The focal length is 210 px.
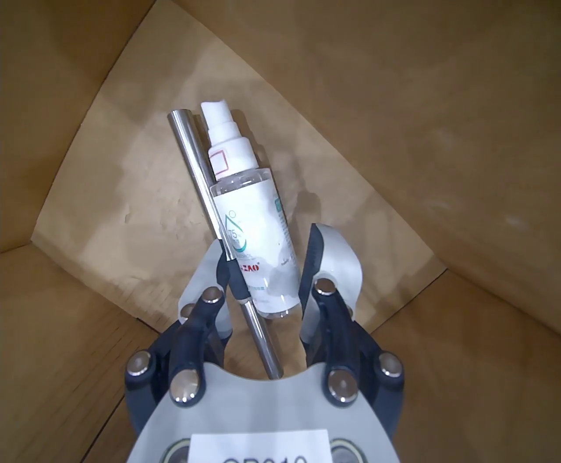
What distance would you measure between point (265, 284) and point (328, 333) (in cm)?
7.1

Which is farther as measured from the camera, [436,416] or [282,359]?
[282,359]

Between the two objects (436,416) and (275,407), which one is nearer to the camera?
(275,407)

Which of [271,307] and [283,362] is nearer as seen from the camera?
[271,307]

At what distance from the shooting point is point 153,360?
0.070 metres

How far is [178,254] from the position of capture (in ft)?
0.597

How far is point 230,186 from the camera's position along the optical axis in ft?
0.411

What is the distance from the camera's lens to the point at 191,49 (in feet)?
0.449

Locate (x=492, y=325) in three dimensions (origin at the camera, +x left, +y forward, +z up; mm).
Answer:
(-141, 124, -59)

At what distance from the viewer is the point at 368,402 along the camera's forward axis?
66 millimetres

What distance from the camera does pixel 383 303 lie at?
19.9 cm

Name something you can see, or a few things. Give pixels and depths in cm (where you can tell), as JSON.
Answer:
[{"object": "bottle", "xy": [251, 228], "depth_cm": 13.0}, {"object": "box", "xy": [395, 109]}, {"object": "rod", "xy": [197, 176], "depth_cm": 14.4}]

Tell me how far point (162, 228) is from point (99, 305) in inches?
3.60

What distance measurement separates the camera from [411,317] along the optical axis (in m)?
0.182

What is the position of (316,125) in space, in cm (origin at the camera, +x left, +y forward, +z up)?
(-3.1, 14.7, 7.6)

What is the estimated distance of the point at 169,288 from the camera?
0.191 meters

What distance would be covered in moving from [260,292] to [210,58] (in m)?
0.166

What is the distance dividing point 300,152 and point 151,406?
160mm
